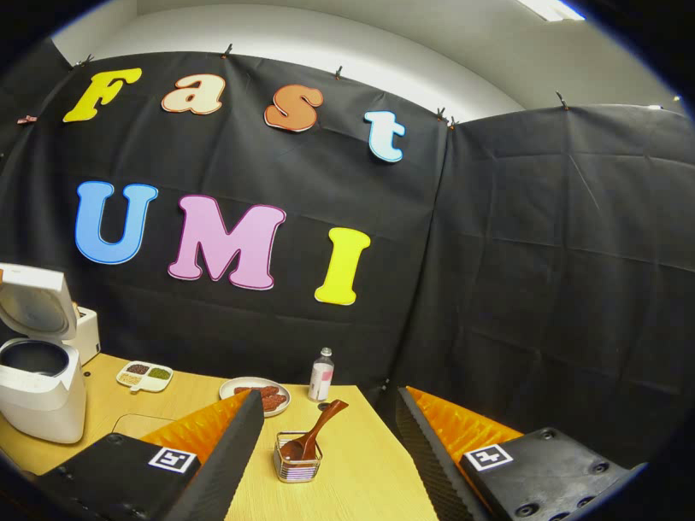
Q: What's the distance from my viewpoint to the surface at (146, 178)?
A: 70.1 centimetres
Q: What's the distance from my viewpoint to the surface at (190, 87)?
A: 70.9 centimetres
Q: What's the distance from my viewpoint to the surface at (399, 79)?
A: 116.8 centimetres
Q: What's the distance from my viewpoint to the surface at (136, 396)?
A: 46.6 centimetres
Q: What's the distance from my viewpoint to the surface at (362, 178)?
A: 102.9 centimetres
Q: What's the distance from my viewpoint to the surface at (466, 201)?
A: 108.2 centimetres
